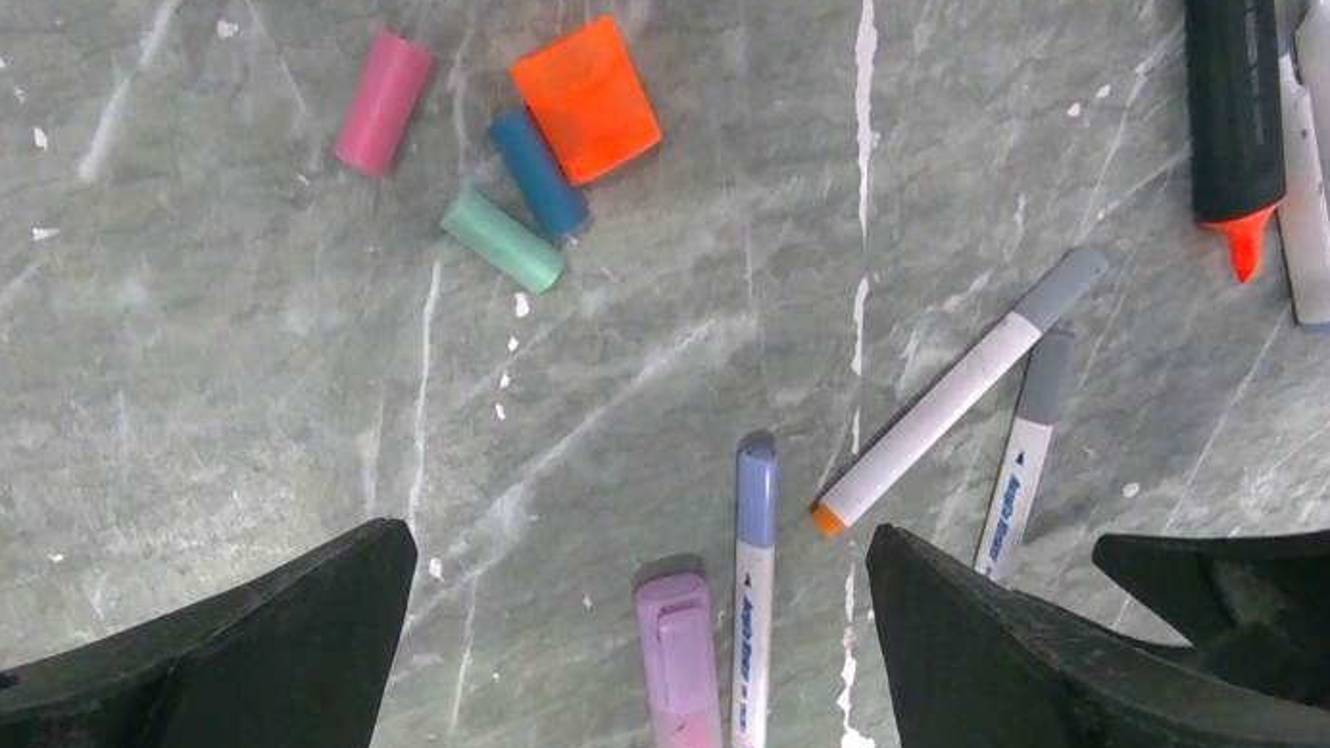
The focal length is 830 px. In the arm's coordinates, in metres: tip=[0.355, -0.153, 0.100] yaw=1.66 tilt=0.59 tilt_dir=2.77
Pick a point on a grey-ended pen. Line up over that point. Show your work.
Grey-ended pen: pixel (1021, 456)
Spot straight below the gripper: (557, 388)
Error right in the image ≈ 0.157 m
Error up in the image ≈ -0.035 m
Image right, in the arm's axes = (cos(yaw), sin(yaw)) = (cos(1.66), sin(1.66)) = (-0.089, 0.996)
Image up, in the arm's axes = (-sin(yaw), cos(yaw)) = (-0.996, -0.089)
Move = error right · image right + error up · image up = 0.157 · (-0.089, 0.996) + (-0.035) · (-0.996, -0.089) = (0.021, 0.159) m
Target = tip + move = (0.355, -0.153) + (0.021, 0.159) = (0.376, 0.006) m
Length of the move = √(0.021² + 0.159²) = 0.160 m
Lined up already (within 0.02 m)? 0.160 ≥ 0.02, so no
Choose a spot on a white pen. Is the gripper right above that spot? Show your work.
White pen: pixel (752, 600)
Spot straight below the gripper: (557, 388)
Error right in the image ≈ 0.060 m
Error up in the image ≈ -0.075 m
Image right, in the arm's axes = (cos(yaw), sin(yaw)) = (cos(1.66), sin(1.66)) = (-0.089, 0.996)
Image up, in the arm's axes = (-sin(yaw), cos(yaw)) = (-0.996, -0.089)
Move = error right · image right + error up · image up = 0.060 · (-0.089, 0.996) + (-0.075) · (-0.996, -0.089) = (0.069, 0.066) m
Target = tip + move = (0.355, -0.153) + (0.069, 0.066) = (0.424, -0.087) m
Length of the move = √(0.069² + 0.066²) = 0.095 m
Lined up (within 0.02 m)? 0.095 ≥ 0.02, so no
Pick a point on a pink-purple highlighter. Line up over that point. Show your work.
Pink-purple highlighter: pixel (683, 716)
Spot straight below the gripper: (557, 388)
Error right in the image ≈ 0.035 m
Error up in the image ≈ -0.112 m
Image right, in the arm's axes = (cos(yaw), sin(yaw)) = (cos(1.66), sin(1.66)) = (-0.089, 0.996)
Image up, in the arm's axes = (-sin(yaw), cos(yaw)) = (-0.996, -0.089)
Move = error right · image right + error up · image up = 0.035 · (-0.089, 0.996) + (-0.112) · (-0.996, -0.089) = (0.108, 0.045) m
Target = tip + move = (0.355, -0.153) + (0.108, 0.045) = (0.463, -0.108) m
Length of the move = √(0.108² + 0.045²) = 0.117 m
Lined up already (within 0.02 m)? 0.117 ≥ 0.02, so no
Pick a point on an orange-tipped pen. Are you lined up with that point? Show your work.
Orange-tipped pen: pixel (956, 395)
Spot straight below the gripper: (557, 388)
Error right in the image ≈ 0.125 m
Error up in the image ≈ -0.009 m
Image right, in the arm's axes = (cos(yaw), sin(yaw)) = (cos(1.66), sin(1.66)) = (-0.089, 0.996)
Image up, in the arm's axes = (-sin(yaw), cos(yaw)) = (-0.996, -0.089)
Move = error right · image right + error up · image up = 0.125 · (-0.089, 0.996) + (-0.009) · (-0.996, -0.089) = (-0.002, 0.125) m
Target = tip + move = (0.355, -0.153) + (-0.002, 0.125) = (0.353, -0.028) m
Length of the move = √((-0.002)² + 0.125²) = 0.125 m
Lined up (within 0.02 m)? 0.125 ≥ 0.02, so no
